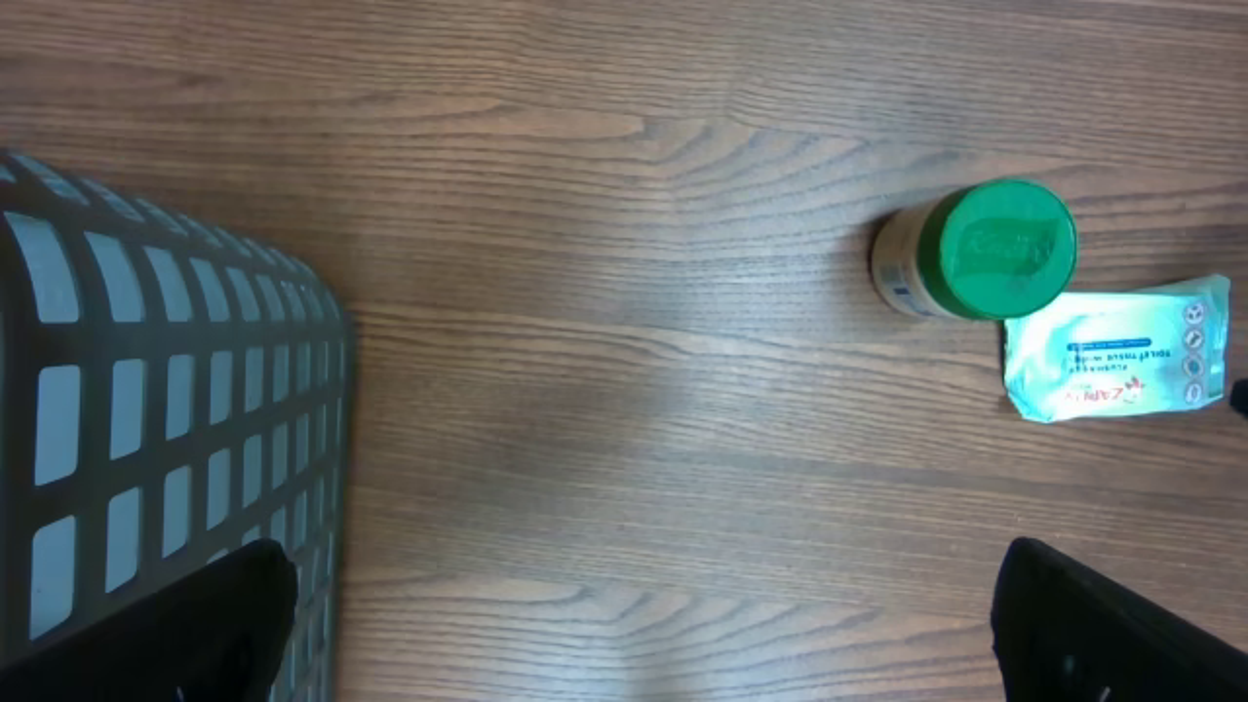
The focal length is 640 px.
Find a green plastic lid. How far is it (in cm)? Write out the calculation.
Pixel: (999, 240)
Opposite edges: (919, 249), (1075, 249)
Span in pixels = 1075 − 919 = 156 px
Actual span ≈ 6.9 cm
Depth = focal length × actual span / span in pixels = 640 × 6.9 / 156 = 28.3 cm
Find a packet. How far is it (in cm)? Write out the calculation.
Pixel: (1116, 351)
Opposite edges: (1113, 294), (1124, 414)
Span in pixels = √((1124 − 1113)² + (414 − 294)²) = 121 px
Actual span ≈ 7.4 cm
Depth = focal length × actual span / span in pixels = 640 × 7.4 / 121 = 39.1 cm
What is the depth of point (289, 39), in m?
0.368
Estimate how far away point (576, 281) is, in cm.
37.8
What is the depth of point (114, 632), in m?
0.067
